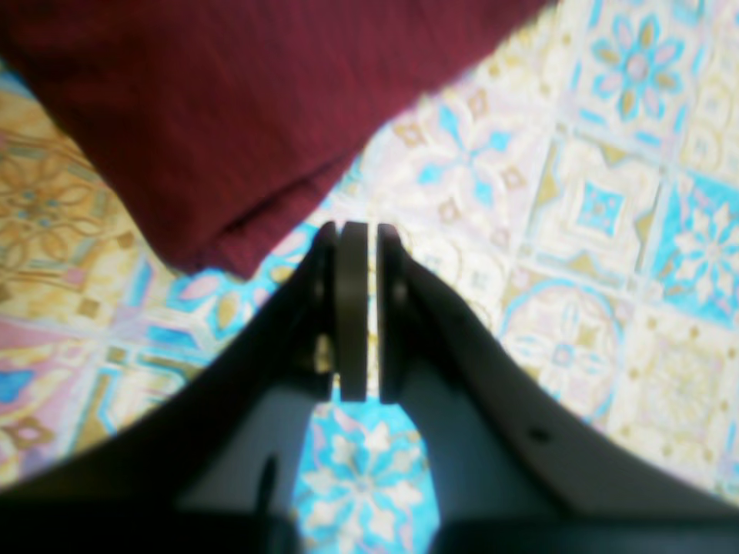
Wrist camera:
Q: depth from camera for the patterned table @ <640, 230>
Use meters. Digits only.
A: 0.245
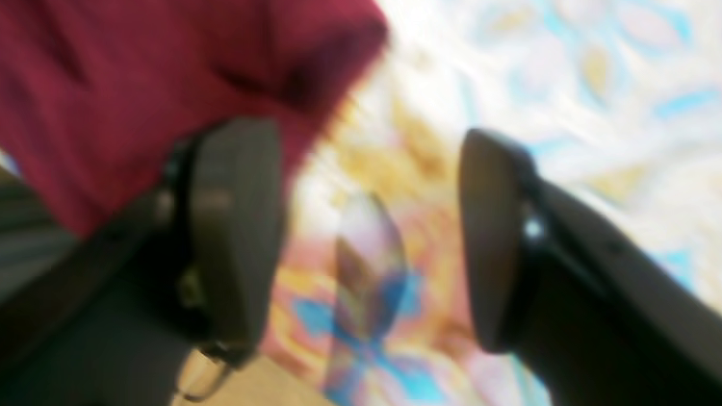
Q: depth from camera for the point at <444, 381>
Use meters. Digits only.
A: 0.172
